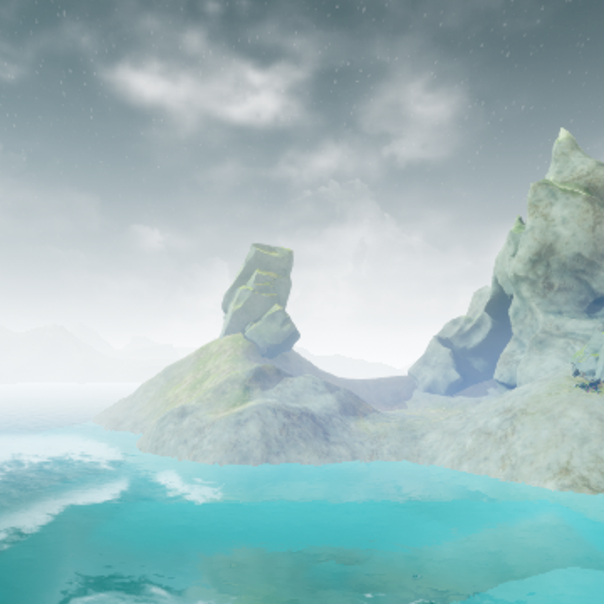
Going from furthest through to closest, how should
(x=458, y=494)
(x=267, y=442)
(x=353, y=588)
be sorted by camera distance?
1. (x=267, y=442)
2. (x=458, y=494)
3. (x=353, y=588)

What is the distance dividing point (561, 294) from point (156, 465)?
1655 inches

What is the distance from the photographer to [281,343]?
232ft

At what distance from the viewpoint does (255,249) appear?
260ft

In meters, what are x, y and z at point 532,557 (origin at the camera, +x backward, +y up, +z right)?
(-29.88, -14.82, 13.20)

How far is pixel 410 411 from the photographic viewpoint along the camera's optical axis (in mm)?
66524

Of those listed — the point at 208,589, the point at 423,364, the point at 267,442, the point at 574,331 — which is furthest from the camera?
the point at 423,364

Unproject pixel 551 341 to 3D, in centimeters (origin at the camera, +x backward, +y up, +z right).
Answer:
(-5051, -403, 2259)

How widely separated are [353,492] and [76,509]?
75.2ft

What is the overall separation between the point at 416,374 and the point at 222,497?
41.3 meters

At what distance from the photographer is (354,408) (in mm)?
52698

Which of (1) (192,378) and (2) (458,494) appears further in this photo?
(1) (192,378)

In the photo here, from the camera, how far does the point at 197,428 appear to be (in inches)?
1793

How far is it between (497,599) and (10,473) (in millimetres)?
57457

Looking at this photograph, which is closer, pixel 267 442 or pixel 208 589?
pixel 208 589

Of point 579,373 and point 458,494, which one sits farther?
point 579,373

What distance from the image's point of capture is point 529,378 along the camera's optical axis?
163 ft

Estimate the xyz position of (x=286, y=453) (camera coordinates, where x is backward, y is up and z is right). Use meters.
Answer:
(-42.49, -12.59, -1.35)

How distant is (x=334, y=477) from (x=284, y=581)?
1133cm

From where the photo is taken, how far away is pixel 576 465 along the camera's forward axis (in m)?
35.3

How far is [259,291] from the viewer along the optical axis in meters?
76.5

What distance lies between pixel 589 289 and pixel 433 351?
74.5 feet

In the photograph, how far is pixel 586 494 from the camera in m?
33.0
